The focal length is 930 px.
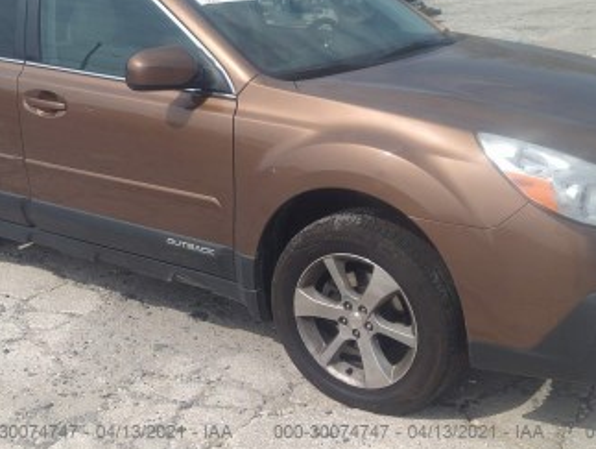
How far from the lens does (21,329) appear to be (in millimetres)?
4342

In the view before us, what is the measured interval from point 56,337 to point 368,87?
1873mm

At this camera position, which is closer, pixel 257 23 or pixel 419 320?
pixel 419 320

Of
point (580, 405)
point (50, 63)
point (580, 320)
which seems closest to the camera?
point (580, 320)

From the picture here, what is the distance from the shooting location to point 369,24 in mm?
4335

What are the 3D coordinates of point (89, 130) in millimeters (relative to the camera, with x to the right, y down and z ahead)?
(-906, -409, 4020)

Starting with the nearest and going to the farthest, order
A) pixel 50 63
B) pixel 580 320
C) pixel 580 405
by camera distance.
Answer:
pixel 580 320
pixel 580 405
pixel 50 63

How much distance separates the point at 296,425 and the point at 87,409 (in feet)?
2.71

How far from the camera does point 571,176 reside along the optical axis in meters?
3.01

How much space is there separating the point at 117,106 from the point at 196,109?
43cm

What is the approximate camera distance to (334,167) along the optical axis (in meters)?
3.32

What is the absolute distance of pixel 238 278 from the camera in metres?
3.74

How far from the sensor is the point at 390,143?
10.6 feet

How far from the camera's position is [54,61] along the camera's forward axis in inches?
165

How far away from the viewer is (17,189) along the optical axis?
14.5 feet

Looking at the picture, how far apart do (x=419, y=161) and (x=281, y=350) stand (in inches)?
50.4

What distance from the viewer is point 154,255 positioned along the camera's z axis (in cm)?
399

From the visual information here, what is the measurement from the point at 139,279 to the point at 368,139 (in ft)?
6.66

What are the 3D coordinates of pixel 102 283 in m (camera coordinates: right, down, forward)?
(-1.02, 0.31, 4.86)

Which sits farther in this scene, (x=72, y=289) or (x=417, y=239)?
(x=72, y=289)

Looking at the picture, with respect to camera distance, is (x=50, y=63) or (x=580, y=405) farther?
(x=50, y=63)

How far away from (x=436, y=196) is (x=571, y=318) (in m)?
0.57

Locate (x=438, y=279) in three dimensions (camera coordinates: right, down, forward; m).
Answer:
(0.47, 0.19, 3.19)
